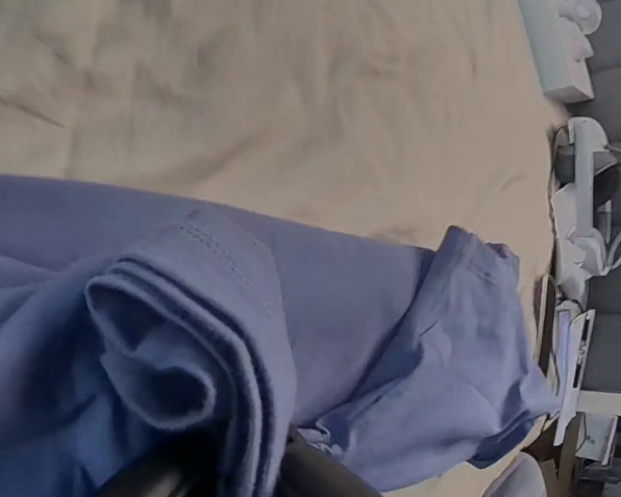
Measured from the camera, pixel (88,155) is 12.3 cm away.
distance from pixel (265,58) to pixel (345,253) is roughly 10.0 cm
Of pixel (166,23) and pixel (82,163), the more remote from the camera is pixel (166,23).
Measured from the camera, pixel (569,377) is 60.1 cm away.
The z-distance from the camera to pixel (56,107) is 11.5 cm.
Pixel (265,58) lies at roughly 18.2 cm from the camera.
The photo places pixel (345,253) at a depth of 19.6 cm.
